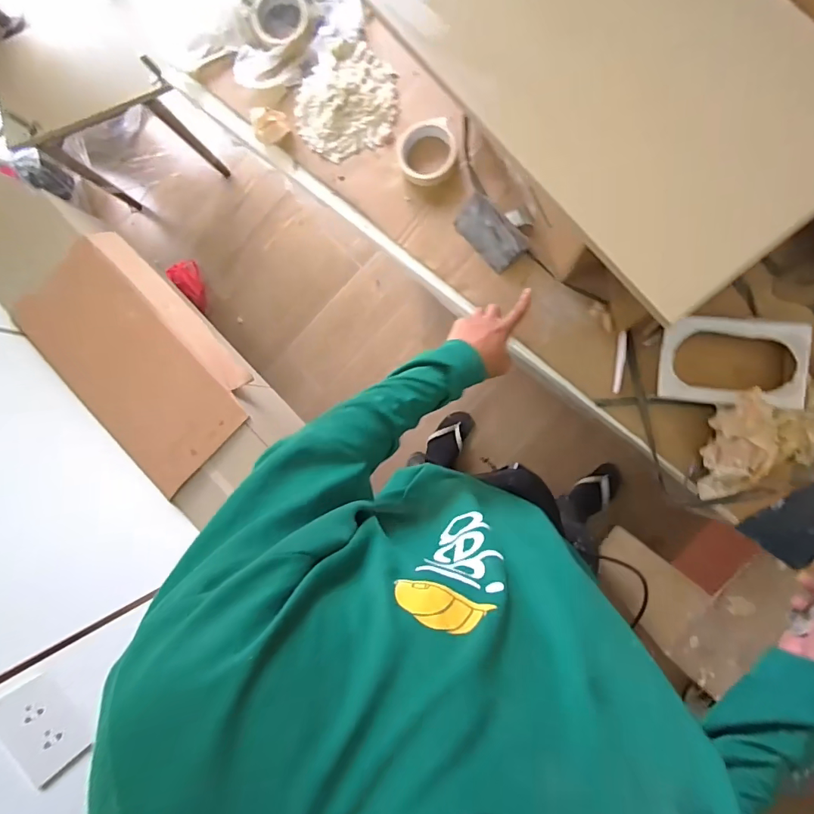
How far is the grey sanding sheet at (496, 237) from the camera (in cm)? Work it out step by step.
Opposite edges: (462, 205), (517, 261)
True size ≈ 12.4 cm
Size in pixels = sqrt((517 - 462)^2 + (261 - 205)^2) = 78 px
Focal length ≈ 460 px
Distance from the camera = focal length * true size / size in pixels = 460 * 12.4 / 78 = 73.1 cm
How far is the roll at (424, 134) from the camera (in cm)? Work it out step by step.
Opposite edges: (427, 119), (427, 187)
True size ≈ 11.1 cm
Size in pixels = 187 - 119 = 68 px
Distance from the camera = focal length * true size / size in pixels = 460 * 11.1 / 68 = 75.1 cm
